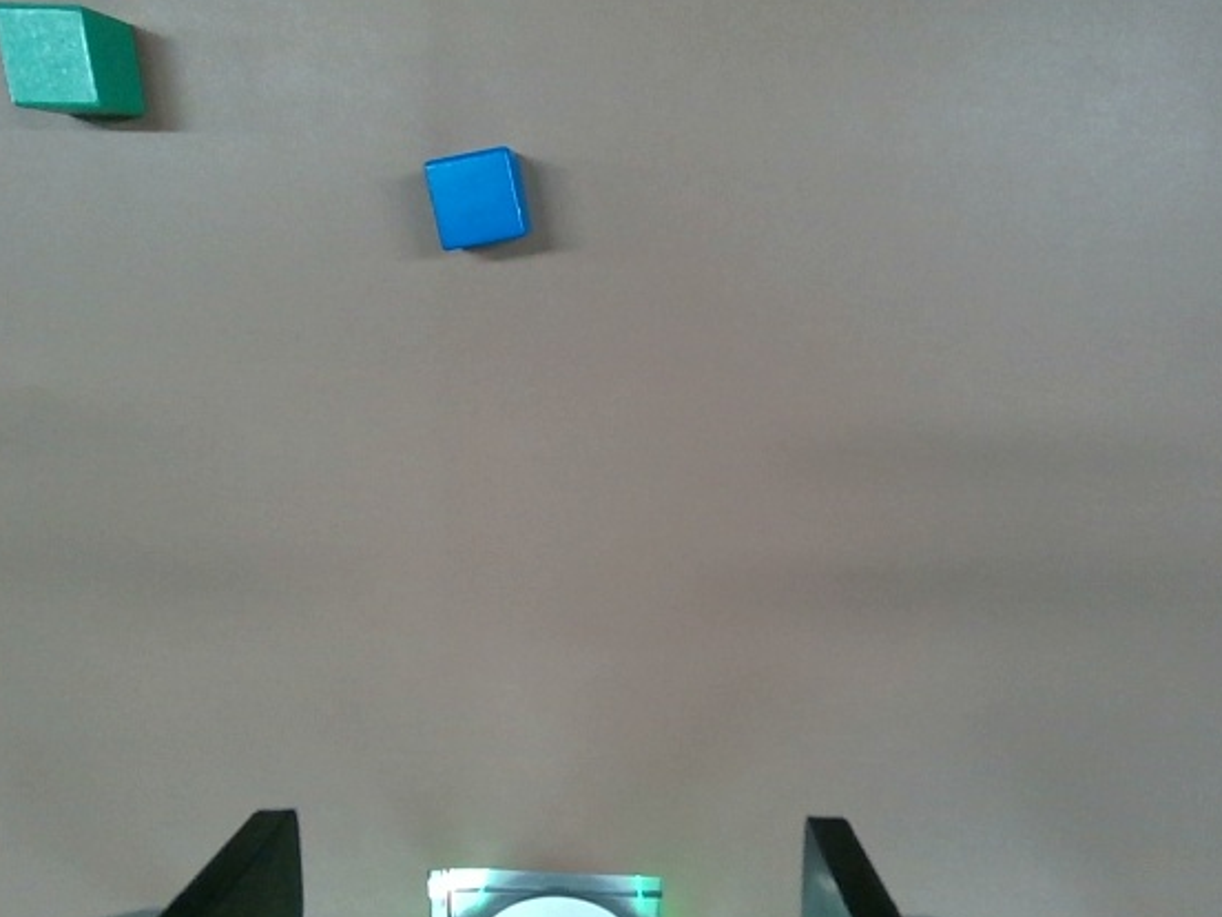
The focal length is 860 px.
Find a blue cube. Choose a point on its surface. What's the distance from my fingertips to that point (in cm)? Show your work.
Where the fingertips would meet: at (562, 836), depth ~ 16.4 cm
Blue cube: at (477, 200), depth ~ 49.0 cm
Forward = object depth - fingertip depth = 49.0 - 16.4 = 32.6 cm
Right of the fingertips ~ -7.1 cm
Down from the fingertips ~ -24.5 cm
Total distance = sqrt(forward**2 + right**2 + down**2) = sqrt(32.6**2 + (-7.1)**2 + (-24.5)**2) = 41.4 cm
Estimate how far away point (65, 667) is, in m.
0.648
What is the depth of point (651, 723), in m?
0.664
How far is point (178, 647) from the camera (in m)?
0.642
